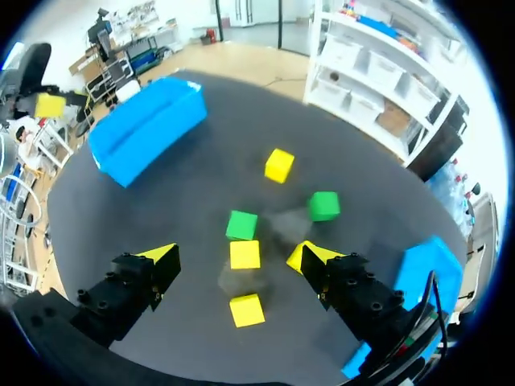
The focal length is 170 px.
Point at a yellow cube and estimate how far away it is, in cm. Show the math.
Location: (245, 254)
Endpoints: (229, 255), (259, 254)
Size in the image = sqrt((259 - 229)^2 + (255 - 254)^2) = 30 px
True size ≈ 3.1 cm
Distance from the camera = focal length * true size / size in the image = 170 * 3.1 / 30 = 17.6 cm
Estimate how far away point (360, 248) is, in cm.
18.3
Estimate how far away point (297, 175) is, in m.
0.242
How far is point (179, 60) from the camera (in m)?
2.386
